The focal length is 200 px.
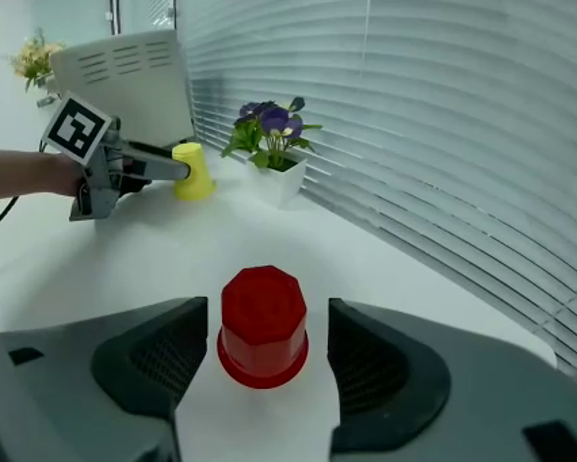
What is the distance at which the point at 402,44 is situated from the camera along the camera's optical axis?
0.494ft

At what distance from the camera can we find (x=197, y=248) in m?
0.228

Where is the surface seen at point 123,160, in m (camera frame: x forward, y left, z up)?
(0.195, 0.203, 0.081)

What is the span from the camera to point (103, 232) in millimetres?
224

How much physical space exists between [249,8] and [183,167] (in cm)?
30.8

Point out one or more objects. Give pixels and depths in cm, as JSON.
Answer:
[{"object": "upside-down red plastic cup", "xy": [263, 329], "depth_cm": 9.9}]

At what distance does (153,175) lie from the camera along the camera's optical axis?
0.227m

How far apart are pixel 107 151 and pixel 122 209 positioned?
0.387 feet

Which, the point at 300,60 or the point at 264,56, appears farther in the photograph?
the point at 264,56

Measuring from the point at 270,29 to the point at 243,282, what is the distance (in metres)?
0.366

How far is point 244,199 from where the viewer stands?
30.6 cm

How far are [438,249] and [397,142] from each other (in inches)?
5.77

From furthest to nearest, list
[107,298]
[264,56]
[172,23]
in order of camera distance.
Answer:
[172,23]
[264,56]
[107,298]

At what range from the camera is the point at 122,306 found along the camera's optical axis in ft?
0.533

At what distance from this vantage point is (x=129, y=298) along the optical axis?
0.559 feet

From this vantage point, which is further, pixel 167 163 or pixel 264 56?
pixel 264 56

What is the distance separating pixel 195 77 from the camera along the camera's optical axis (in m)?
0.424

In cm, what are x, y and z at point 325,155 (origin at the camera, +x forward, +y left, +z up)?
(29.6, -5.9, 11.4)
